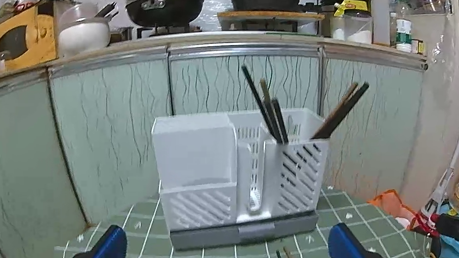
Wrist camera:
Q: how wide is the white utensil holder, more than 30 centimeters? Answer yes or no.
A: No
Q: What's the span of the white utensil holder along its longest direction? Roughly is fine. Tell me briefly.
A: 24 centimeters, roughly.
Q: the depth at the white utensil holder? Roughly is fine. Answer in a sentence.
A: I'd say 34 centimeters.
